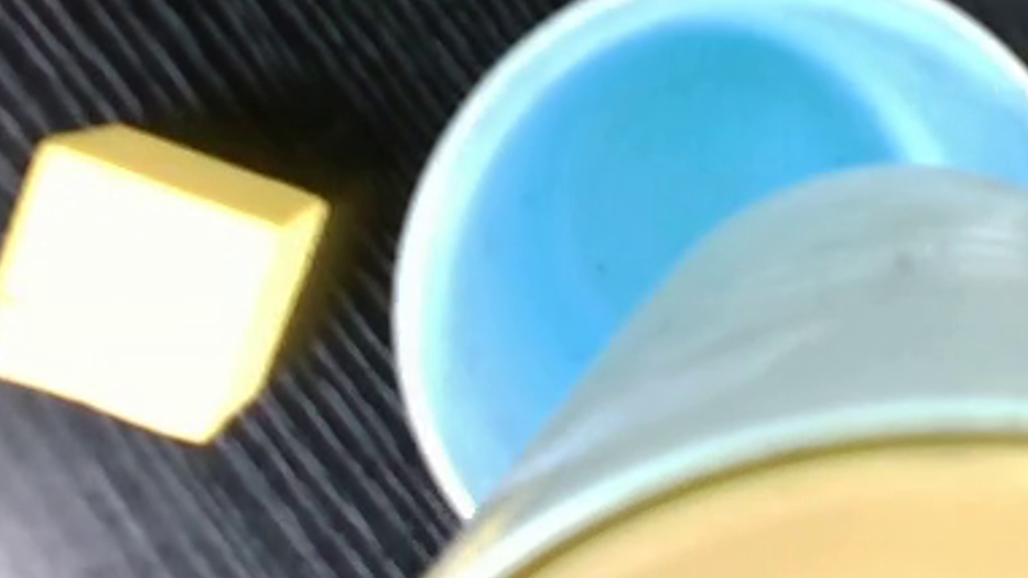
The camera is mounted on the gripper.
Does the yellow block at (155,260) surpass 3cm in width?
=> yep
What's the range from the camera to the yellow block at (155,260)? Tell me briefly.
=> Close to 24.6cm.
